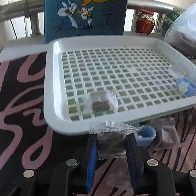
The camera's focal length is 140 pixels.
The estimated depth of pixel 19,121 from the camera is 7.1 in.
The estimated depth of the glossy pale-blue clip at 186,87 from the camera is 8.6 in.
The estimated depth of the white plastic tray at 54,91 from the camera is 7.1 in.
